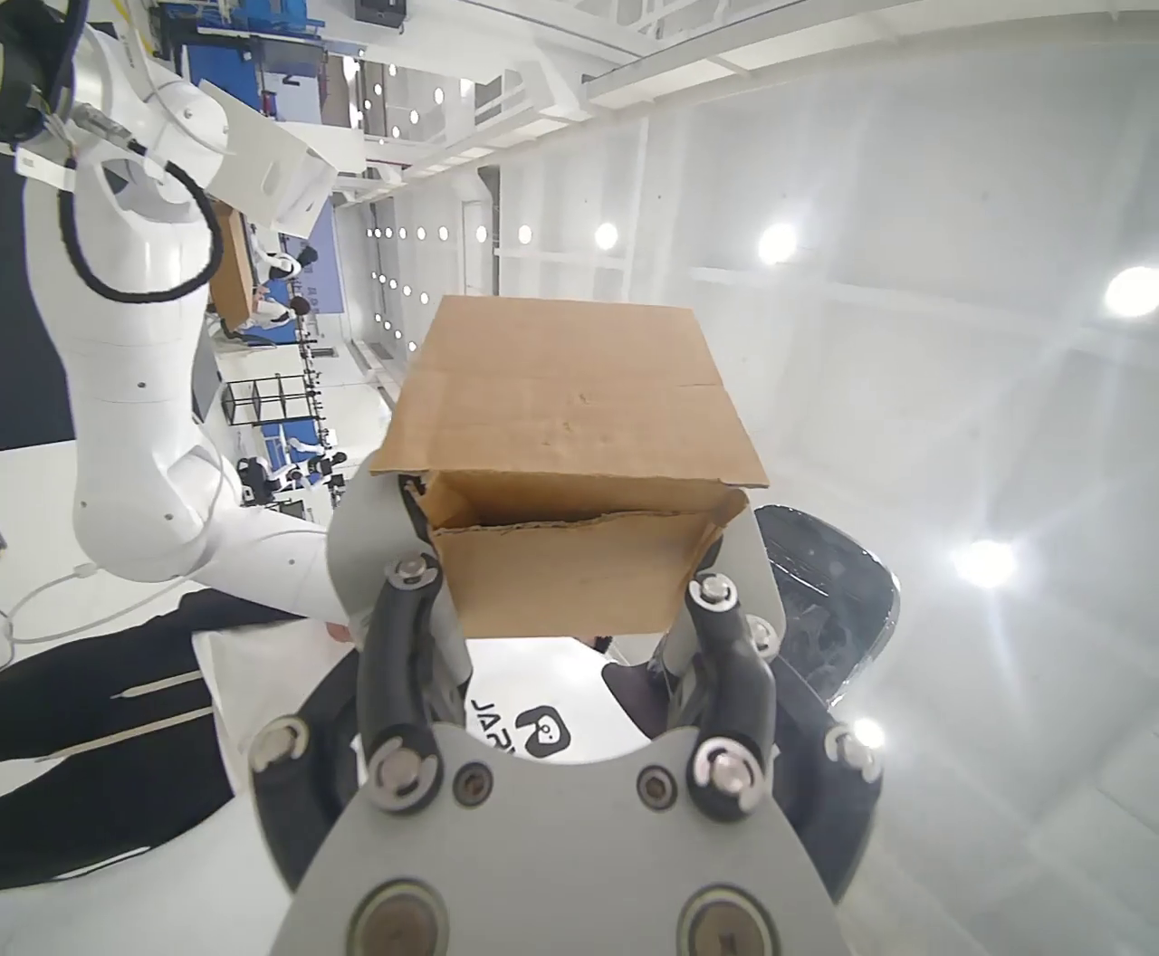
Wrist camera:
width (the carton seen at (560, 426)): 87 mm
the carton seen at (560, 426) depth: 102 mm
